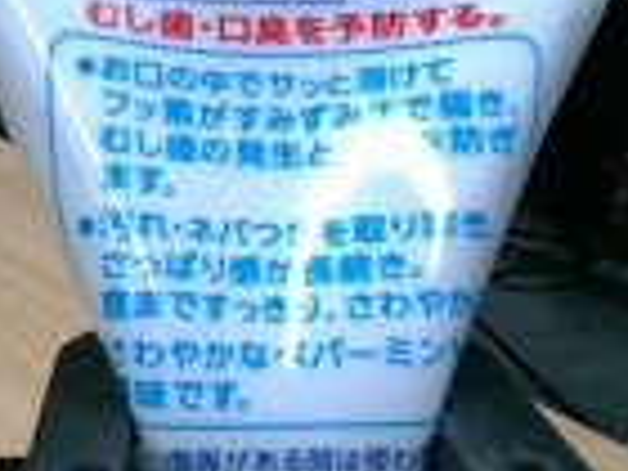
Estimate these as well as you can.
From the camera's viewpoint, is the surface at column 594, row 289 closer in than the surface at column 311, row 338?
=> No.
The surface at column 15, row 177 is how far from the camera (cm)?
=> 57.1
camera to the surface at column 168, row 455 distance pls
(Unit: cm)
=> 7.8
How far does the surface at column 621, row 159 lie from the point of view of this shot (cm)?
=> 201.4
